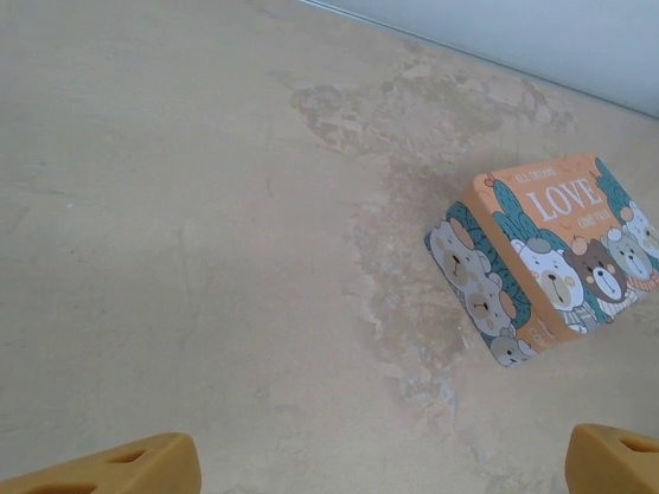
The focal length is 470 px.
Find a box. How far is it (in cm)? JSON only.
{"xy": [546, 249], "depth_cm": 31.8}
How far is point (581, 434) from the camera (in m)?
0.088
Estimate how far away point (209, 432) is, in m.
0.243
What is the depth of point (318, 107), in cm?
40.1
